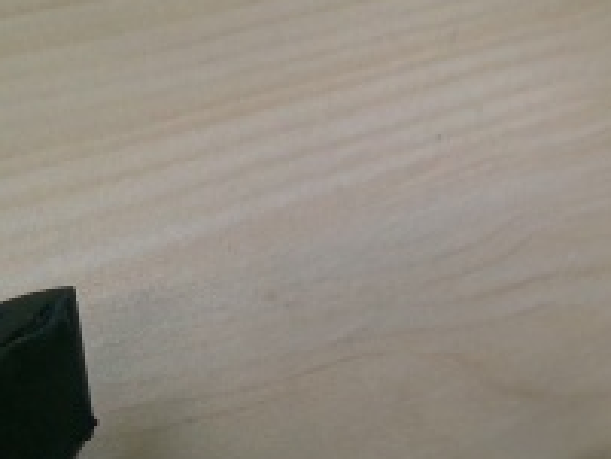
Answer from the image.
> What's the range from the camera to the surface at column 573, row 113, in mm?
about 137 mm
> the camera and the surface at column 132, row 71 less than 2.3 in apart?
no
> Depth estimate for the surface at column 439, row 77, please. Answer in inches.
about 5.5 in
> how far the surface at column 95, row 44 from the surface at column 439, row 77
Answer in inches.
about 2.9 in
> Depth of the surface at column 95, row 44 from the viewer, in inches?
about 5.7 in
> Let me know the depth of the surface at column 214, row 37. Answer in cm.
about 14.5 cm
